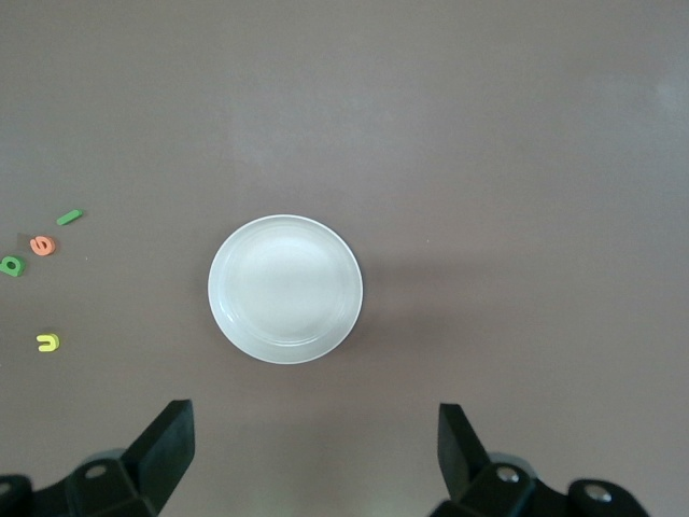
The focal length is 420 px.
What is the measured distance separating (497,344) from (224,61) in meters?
0.515

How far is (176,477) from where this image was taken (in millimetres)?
132

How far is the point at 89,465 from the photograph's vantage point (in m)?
0.106

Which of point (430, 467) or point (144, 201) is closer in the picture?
point (144, 201)

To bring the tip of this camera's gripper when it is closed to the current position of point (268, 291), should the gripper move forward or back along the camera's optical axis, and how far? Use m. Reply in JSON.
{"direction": "forward", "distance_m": 0.392}

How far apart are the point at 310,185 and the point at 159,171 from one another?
0.194 metres

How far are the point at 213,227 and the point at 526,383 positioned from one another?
19.06 inches

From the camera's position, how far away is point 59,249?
1.796 feet

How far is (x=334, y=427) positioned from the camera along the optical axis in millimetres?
595

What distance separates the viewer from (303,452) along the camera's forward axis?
1.975ft

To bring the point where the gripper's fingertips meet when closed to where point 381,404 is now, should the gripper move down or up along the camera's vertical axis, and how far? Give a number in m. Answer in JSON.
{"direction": "down", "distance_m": 0.145}

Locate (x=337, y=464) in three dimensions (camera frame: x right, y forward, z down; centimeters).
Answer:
(-1.4, 60.6, 29.9)

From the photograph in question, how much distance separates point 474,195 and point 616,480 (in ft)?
1.570

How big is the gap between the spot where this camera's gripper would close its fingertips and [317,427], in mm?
468

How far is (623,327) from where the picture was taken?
0.576 metres

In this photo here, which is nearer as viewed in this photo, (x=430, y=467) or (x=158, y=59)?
(x=158, y=59)

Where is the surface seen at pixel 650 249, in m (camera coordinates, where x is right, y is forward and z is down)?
(0.411, 0.559, -0.015)

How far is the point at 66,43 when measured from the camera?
50.4 cm

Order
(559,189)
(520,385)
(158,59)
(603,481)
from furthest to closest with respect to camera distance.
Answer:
1. (520,385)
2. (559,189)
3. (158,59)
4. (603,481)

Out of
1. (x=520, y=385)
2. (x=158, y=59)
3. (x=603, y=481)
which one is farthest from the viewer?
(x=520, y=385)

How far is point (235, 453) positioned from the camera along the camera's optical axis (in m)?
0.601

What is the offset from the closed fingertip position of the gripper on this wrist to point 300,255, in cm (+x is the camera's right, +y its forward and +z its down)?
(-5.0, 38.6, -6.5)

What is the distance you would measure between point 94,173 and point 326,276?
32.7cm

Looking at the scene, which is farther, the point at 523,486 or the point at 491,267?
the point at 491,267

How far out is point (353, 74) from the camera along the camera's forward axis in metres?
0.516

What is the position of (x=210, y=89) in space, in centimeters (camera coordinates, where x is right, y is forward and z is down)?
(-17.0, 51.6, -21.2)

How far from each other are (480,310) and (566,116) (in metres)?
0.274
